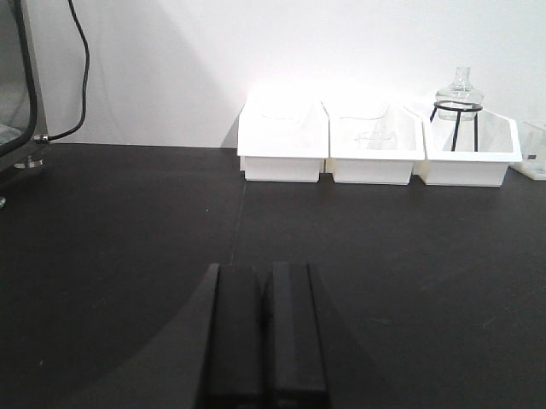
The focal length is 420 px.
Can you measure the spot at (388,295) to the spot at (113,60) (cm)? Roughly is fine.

They're about 71 centimeters apart.

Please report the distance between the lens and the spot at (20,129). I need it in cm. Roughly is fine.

Maybe 76 centimeters.

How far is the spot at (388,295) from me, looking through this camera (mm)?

Depth: 443 millimeters.

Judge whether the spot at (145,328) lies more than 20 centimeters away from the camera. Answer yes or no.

yes

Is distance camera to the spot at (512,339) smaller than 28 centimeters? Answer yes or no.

no

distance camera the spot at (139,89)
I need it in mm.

About 892 millimeters.

